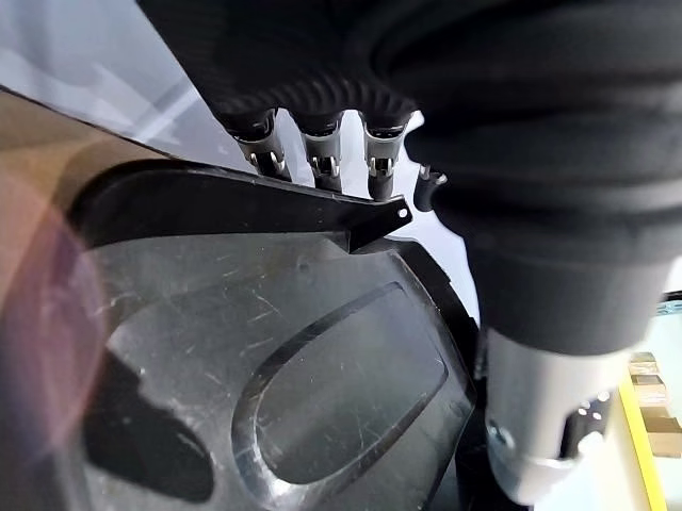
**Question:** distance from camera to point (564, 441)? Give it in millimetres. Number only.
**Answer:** 79

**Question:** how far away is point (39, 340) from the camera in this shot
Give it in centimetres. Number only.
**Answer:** 7.5

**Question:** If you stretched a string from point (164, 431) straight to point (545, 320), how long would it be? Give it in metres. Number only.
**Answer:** 0.096

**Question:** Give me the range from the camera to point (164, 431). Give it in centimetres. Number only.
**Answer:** 9.0

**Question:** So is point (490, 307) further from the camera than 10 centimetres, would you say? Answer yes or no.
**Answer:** no

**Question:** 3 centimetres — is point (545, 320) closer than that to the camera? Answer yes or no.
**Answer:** no

